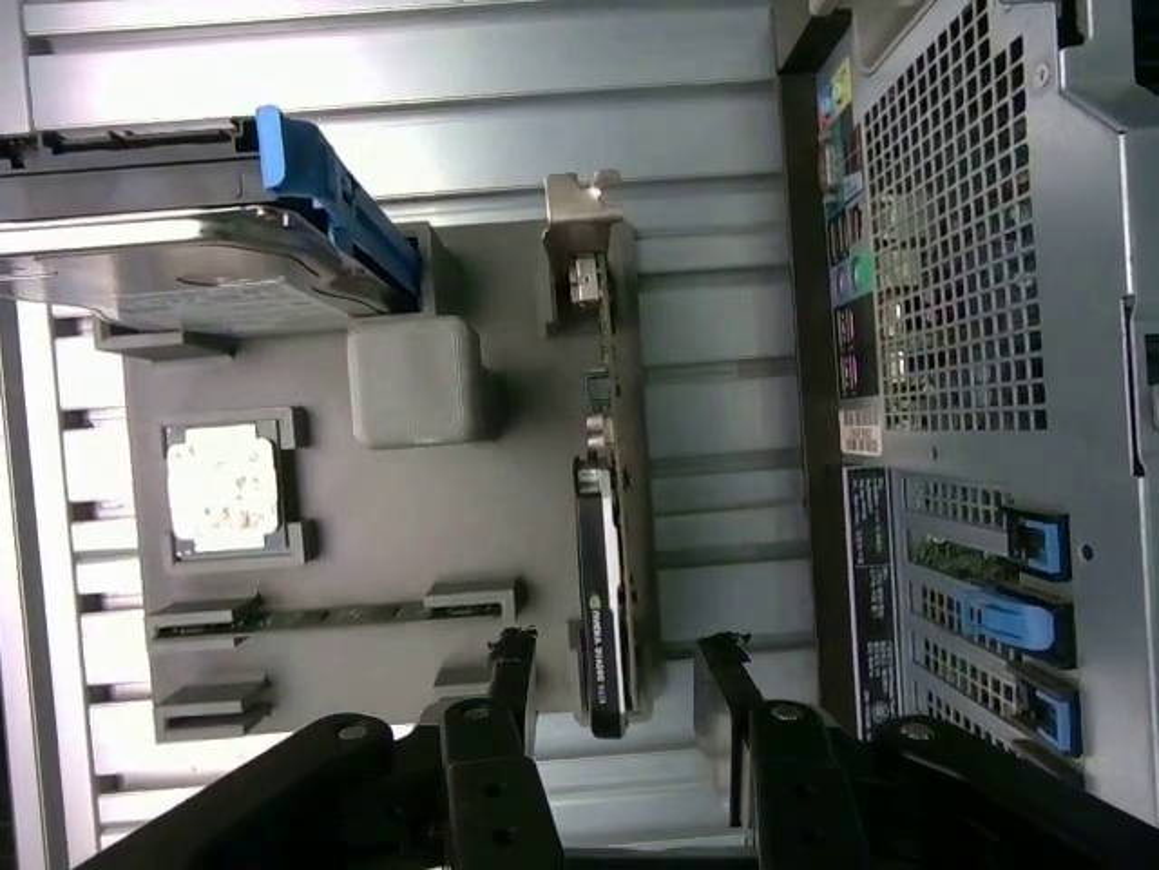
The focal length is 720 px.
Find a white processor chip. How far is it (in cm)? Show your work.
Location: (223, 470)
Opposite edges: (219, 426), (226, 549)
Apparent span = √((226 - 219)² + (549 - 426)²) = 123 px
True span ≈ 4.9 cm
Distance from the camera = focal length × true span / apparent span = 720 × 4.9 / 123 = 28.7 cm
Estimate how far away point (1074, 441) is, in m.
0.155
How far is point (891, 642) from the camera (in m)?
0.291
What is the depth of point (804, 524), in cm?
30.6
